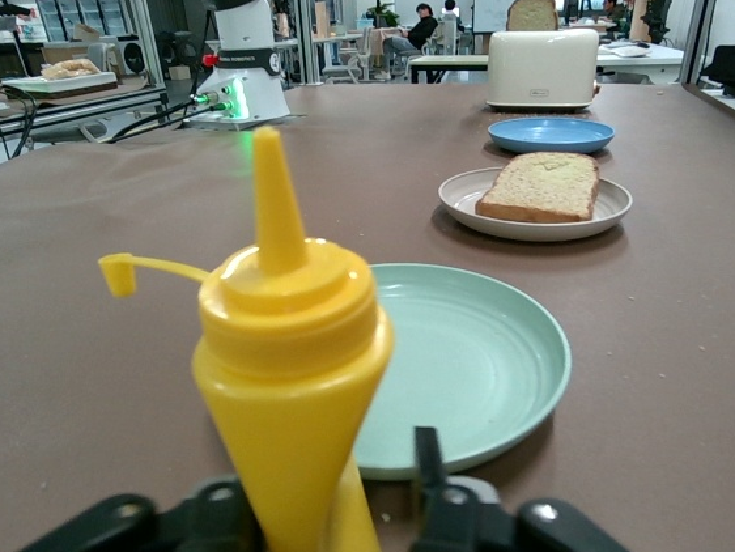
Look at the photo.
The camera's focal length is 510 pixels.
Q: Which one's nearer, pixel (161, 419) or the mustard bottle at (292, 386)? Tell me briefly.
A: The mustard bottle at (292, 386) is nearer.
Q: what is distance between the mustard bottle at (292, 386) and pixel (241, 455)
Tell me briefly.
A: 2.3 centimeters
Q: i need the depth for pixel (395, 90)
Tell me briefly.
A: Around 148.0 centimeters.
Q: Figure out the depth difference between pixel (37, 519) and the closer pixel (430, 550)
Tell me briefly.
A: Depth difference is 14.2 centimeters.
Q: what is distance of pixel (241, 455) to the camera
Tell me briefly.
A: About 10.7 centimeters.
